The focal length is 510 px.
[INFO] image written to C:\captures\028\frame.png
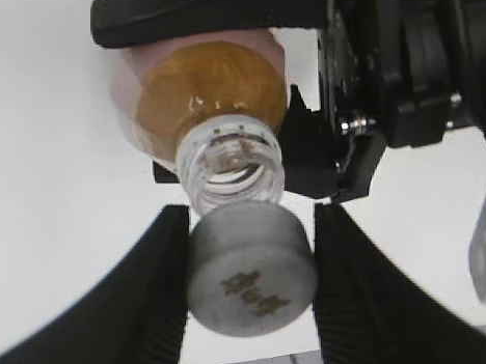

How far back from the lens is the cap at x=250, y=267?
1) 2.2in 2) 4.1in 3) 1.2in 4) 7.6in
2) 4.1in
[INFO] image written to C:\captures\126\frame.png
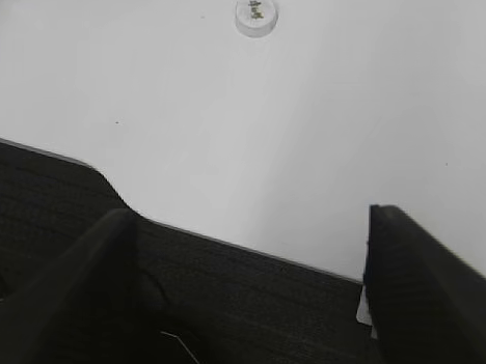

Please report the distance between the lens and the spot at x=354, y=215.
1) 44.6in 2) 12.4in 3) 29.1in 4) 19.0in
2) 12.4in
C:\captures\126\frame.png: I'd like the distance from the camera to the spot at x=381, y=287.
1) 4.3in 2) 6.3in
1) 4.3in
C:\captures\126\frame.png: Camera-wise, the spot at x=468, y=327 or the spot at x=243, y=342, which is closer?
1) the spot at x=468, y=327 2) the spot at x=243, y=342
1) the spot at x=468, y=327
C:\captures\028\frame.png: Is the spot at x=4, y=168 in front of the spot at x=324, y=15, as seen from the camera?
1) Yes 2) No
2) No
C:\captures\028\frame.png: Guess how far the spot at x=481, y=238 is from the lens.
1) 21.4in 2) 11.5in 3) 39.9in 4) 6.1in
4) 6.1in
